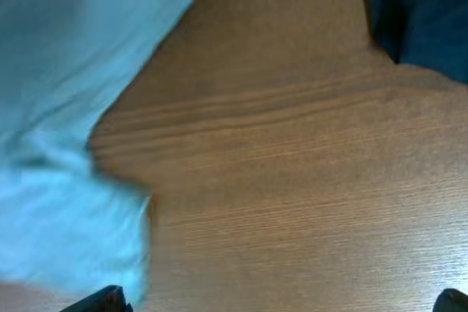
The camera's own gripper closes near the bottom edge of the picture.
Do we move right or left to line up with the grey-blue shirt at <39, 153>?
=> Left!
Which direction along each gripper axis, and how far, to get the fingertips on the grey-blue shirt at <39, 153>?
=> 22.0 cm to the left; 2.9 cm down; 20.9 cm forward
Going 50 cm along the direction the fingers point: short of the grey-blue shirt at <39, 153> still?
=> No
